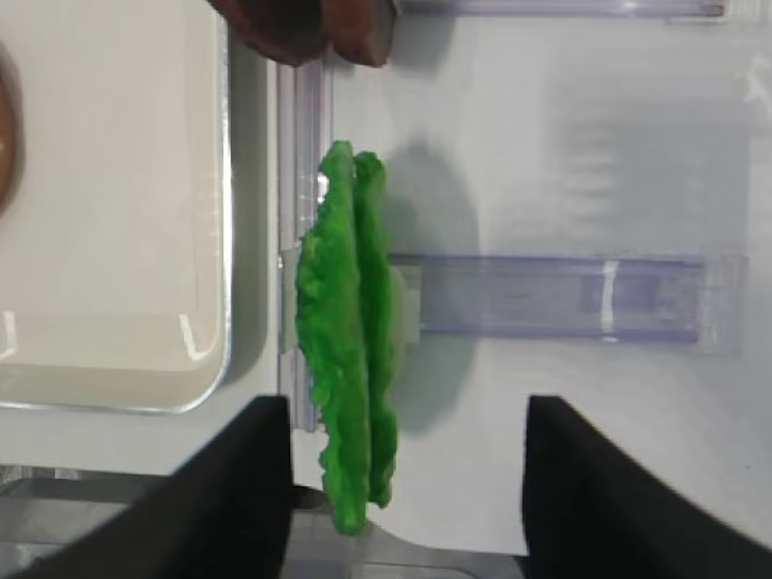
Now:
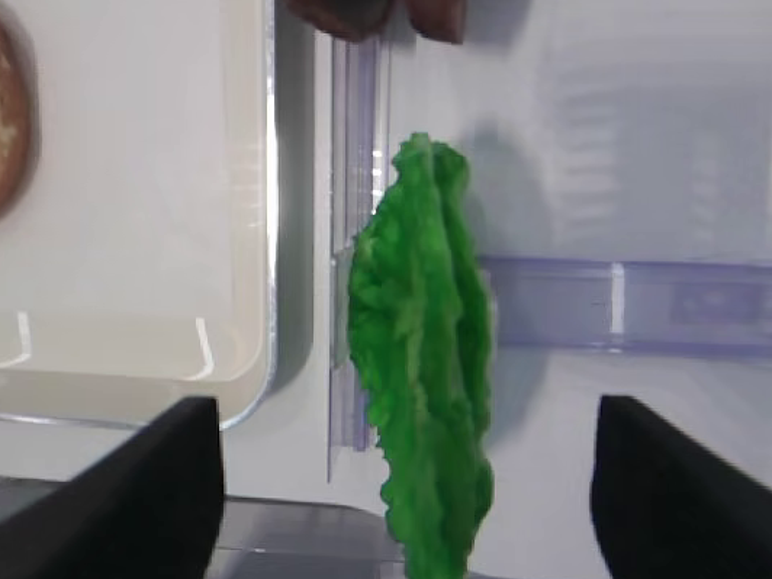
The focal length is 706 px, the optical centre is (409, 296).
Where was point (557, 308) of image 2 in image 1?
[483, 300]
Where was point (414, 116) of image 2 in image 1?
[354, 132]
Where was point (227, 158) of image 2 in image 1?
[189, 169]
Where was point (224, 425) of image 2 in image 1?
[184, 405]
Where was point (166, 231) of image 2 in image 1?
[135, 234]
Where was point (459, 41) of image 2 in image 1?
[378, 64]
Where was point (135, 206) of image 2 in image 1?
[108, 212]
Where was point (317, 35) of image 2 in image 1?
[266, 60]
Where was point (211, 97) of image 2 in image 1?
[175, 116]
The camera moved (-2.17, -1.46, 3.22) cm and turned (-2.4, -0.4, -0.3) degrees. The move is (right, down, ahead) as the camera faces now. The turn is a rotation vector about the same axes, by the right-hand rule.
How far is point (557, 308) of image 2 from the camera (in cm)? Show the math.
In image 1: (483, 300)
Lens distortion: small
With the camera's turn undone = (483, 300) rotated by (2.4, 0.4, 0.3) degrees = (488, 271)
Parallax in x = 488 − 557 = -69 px
Pixels from centre = 488 − 409 = 79 px
Depth = (focal length × move right − pixels from centre × move ahead) / parallax = (706 × (-2.17) − 79 × 3.22) / (-69) = (-1532.02 − 254.38) / (-69) = -1786.4 / (-69) = 25.9 cm
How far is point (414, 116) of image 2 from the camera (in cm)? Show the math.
In image 1: (354, 132)
Lens distortion: small
With the camera's turn undone = (354, 132) rotated by (2.4, 0.4, 0.3) degrees = (359, 100)
Parallax in x = 359 − 414 = -55 px
Pixels from centre = 359 − 409 = -50 px
Depth = (focal length × move right − pixels from centre × move ahead) / parallax = (706 × (-2.17) − (-50) × 3.22) / (-55) = (-1532.02 − (-161)) / (-55) = -1371.02 / (-55) = 24.9 cm
